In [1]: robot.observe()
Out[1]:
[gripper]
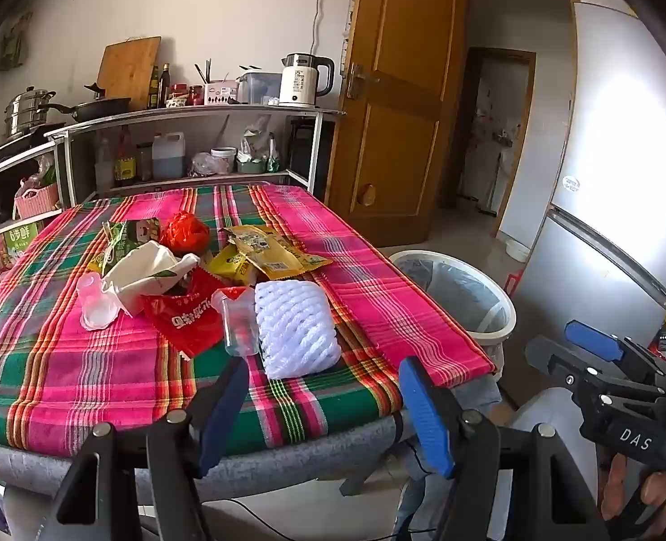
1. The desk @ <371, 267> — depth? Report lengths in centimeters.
34.6 cm
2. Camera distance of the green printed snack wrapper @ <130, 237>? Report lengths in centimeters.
24.7 cm
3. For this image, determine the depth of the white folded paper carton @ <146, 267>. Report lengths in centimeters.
22.5 cm
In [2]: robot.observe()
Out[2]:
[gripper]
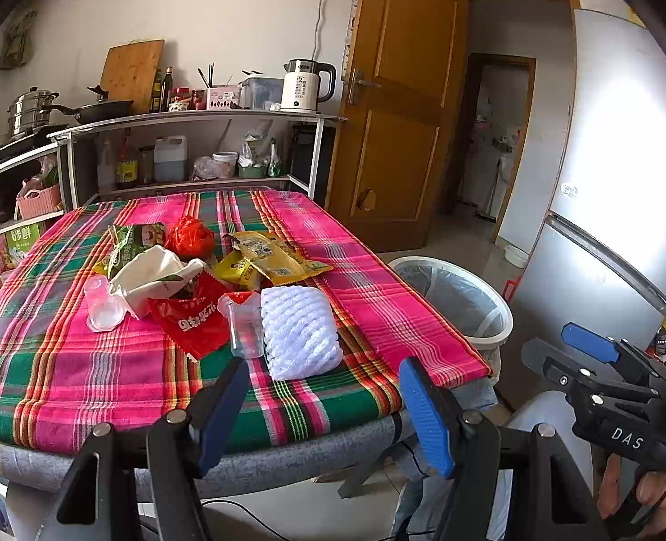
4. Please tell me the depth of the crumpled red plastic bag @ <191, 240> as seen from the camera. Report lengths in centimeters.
25.7 cm
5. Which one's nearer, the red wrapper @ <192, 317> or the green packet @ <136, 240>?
The red wrapper
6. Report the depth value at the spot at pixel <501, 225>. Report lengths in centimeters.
229.1 cm
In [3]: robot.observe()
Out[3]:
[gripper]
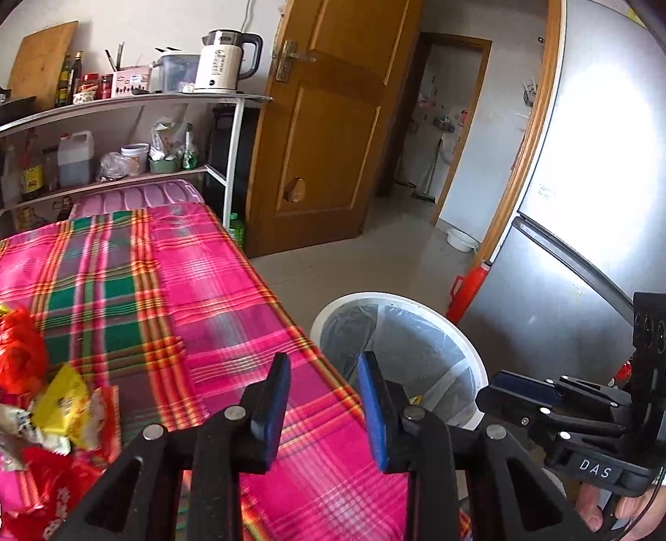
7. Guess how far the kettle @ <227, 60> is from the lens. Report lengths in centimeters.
63.4 cm
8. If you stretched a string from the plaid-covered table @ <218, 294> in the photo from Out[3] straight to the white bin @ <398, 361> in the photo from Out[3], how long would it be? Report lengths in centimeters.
30.6 cm
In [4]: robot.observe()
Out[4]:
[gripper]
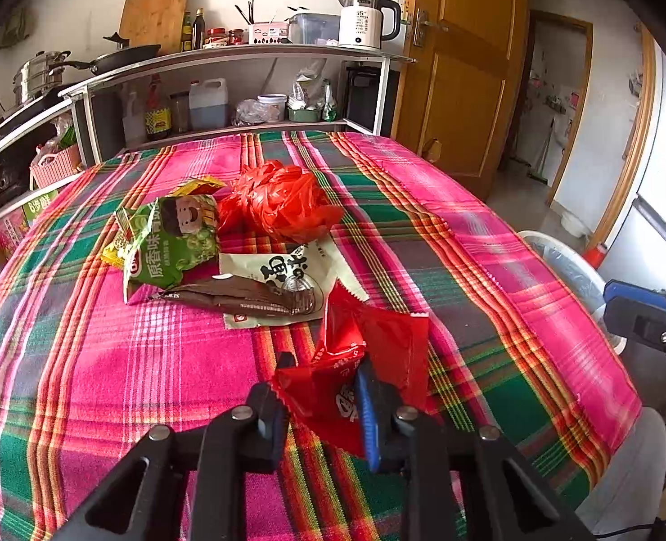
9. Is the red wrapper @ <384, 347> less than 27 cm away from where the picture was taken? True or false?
True
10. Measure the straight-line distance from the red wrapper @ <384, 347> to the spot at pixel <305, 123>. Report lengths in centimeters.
115.4 cm
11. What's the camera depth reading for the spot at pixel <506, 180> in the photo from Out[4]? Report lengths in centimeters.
219.4 cm
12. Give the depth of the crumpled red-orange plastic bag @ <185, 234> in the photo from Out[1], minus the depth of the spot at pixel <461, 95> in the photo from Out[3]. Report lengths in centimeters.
-232.5 cm
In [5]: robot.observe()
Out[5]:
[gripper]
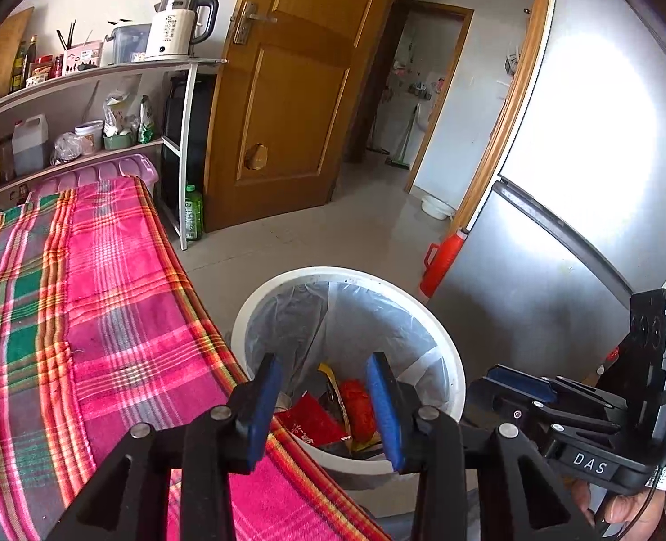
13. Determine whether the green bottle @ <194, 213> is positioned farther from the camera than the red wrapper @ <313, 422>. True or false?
True
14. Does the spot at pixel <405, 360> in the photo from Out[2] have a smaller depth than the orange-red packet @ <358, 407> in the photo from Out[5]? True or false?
True
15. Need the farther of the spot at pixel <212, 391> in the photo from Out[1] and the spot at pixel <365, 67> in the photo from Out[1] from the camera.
The spot at pixel <365, 67> in the photo from Out[1]
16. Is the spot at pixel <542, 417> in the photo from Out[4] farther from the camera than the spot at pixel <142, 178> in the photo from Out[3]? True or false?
False
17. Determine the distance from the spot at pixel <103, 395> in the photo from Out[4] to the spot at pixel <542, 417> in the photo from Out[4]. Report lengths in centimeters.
23.4 cm
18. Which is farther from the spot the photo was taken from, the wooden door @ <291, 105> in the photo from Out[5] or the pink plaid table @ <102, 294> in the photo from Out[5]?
The wooden door
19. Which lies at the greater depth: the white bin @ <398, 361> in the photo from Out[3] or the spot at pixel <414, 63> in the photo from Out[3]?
The spot at pixel <414, 63> in the photo from Out[3]
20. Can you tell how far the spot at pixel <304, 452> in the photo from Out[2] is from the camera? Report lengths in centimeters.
14.6 cm
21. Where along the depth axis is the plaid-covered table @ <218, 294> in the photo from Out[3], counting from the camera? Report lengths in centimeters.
26.2 cm
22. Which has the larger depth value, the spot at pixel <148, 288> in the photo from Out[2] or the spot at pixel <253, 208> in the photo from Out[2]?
The spot at pixel <253, 208> in the photo from Out[2]
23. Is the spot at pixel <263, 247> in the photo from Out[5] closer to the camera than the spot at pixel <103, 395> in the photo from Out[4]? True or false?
False
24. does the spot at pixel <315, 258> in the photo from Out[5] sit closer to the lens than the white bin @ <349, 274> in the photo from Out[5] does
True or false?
False
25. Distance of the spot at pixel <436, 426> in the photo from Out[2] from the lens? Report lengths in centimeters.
7.1 cm
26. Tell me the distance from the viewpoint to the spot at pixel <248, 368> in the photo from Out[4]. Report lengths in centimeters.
12.1 cm
